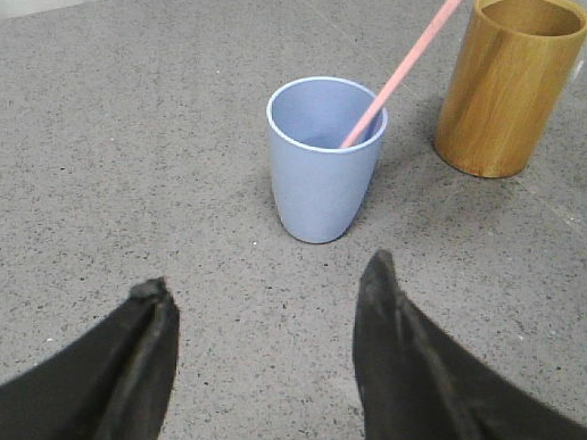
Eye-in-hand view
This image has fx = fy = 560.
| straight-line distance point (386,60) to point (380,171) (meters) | 0.18 |
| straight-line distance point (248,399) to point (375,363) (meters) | 0.25 |
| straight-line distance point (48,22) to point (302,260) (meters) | 0.44 |
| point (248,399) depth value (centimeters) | 34 |
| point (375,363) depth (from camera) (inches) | 4 |
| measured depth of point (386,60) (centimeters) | 60 |
